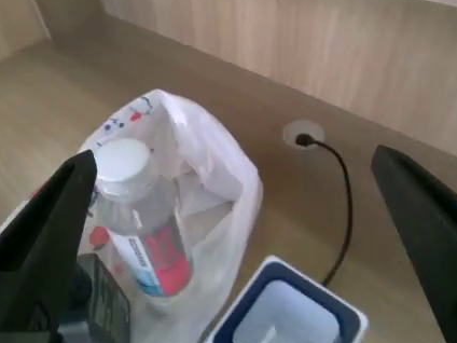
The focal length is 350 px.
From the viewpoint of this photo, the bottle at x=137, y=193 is 9.1 in away.
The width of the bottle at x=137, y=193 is 2.0 in.
